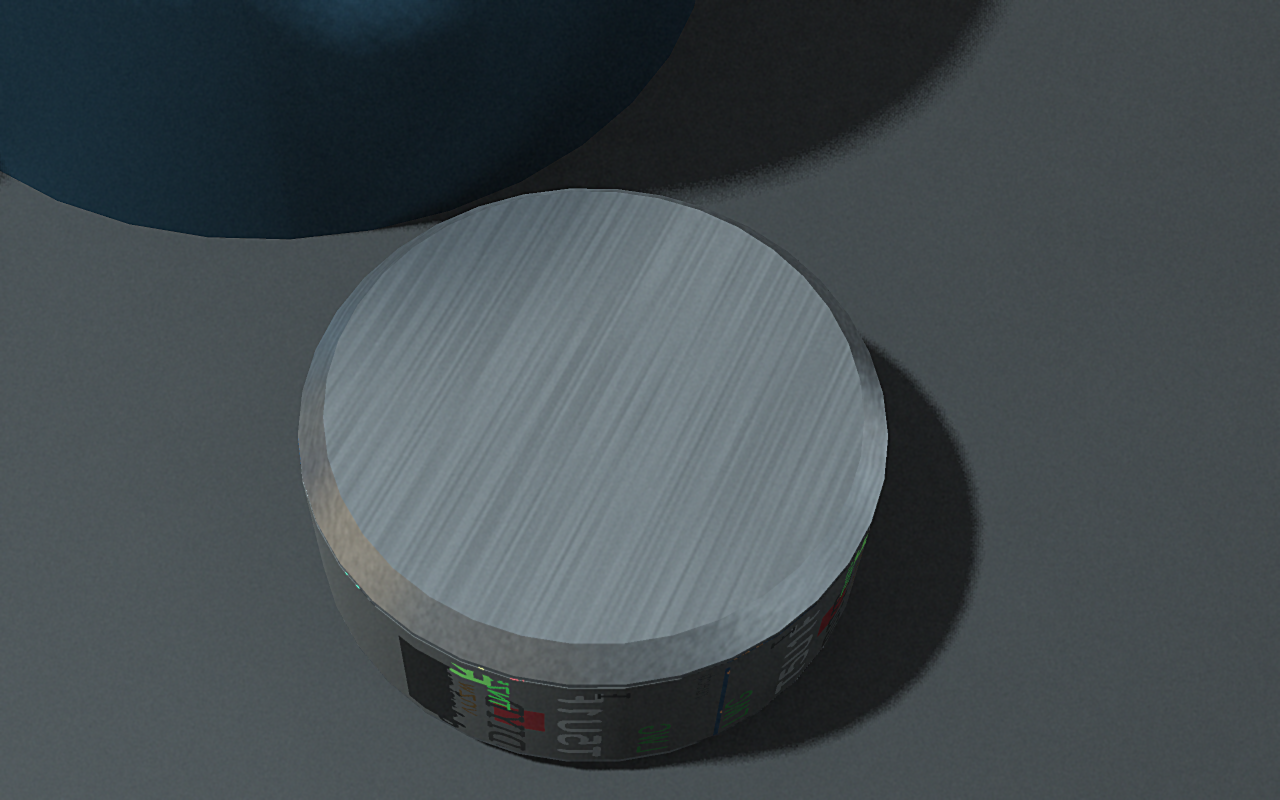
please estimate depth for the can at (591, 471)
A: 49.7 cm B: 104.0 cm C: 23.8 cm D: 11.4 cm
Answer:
C
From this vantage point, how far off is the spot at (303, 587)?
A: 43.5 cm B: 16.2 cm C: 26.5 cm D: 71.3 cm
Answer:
C
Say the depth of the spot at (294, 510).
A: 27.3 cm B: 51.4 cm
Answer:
A
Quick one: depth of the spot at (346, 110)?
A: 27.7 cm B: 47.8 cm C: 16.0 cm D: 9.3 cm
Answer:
A
